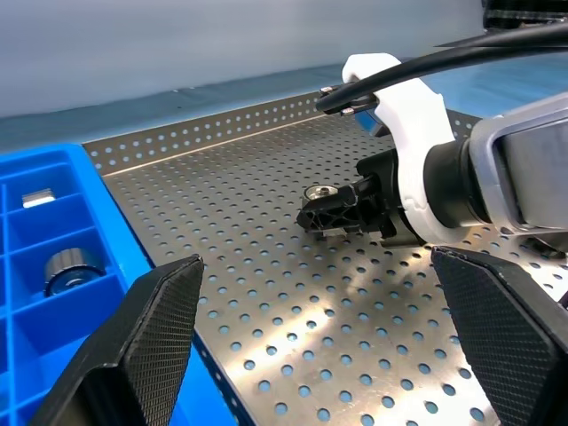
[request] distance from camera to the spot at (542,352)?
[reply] 6.1 cm
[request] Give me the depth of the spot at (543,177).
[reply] 14.7 cm
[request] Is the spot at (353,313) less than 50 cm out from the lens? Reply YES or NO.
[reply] YES
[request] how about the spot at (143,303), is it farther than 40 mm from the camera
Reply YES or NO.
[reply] YES
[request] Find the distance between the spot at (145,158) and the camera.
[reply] 43.3 cm
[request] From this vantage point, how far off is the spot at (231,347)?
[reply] 21.1 cm
